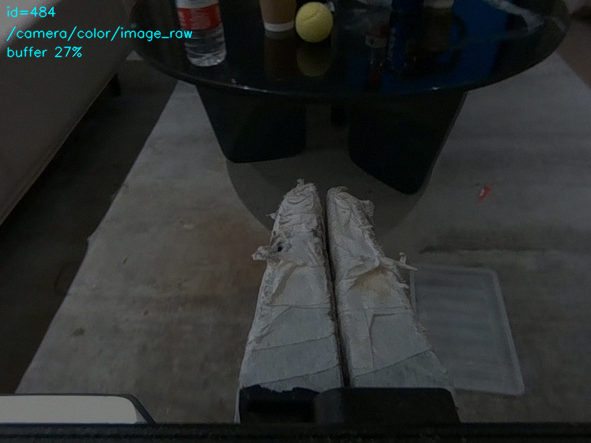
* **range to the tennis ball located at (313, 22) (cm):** 68.4
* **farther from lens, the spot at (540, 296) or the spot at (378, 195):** spot at (378, 195)
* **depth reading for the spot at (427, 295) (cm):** 84.3
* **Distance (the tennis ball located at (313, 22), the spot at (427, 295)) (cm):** 58.1
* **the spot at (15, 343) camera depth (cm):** 79.7
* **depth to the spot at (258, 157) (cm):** 116.7
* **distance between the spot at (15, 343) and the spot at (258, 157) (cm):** 74.2
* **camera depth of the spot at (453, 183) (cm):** 109.0
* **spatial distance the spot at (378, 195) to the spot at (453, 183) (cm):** 21.4
